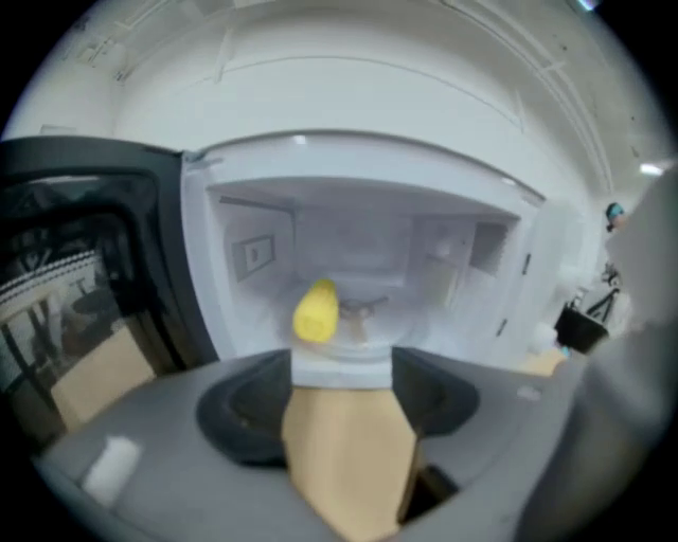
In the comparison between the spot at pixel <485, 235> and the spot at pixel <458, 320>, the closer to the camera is the spot at pixel <485, 235>.
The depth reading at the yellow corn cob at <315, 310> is 6.7 inches.
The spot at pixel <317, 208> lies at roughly 13.9 inches from the camera.
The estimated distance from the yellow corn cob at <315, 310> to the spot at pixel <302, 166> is 5.3 inches.
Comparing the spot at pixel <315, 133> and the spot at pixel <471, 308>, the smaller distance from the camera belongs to the spot at pixel <315, 133>.
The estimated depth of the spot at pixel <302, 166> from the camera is 3.5 inches.
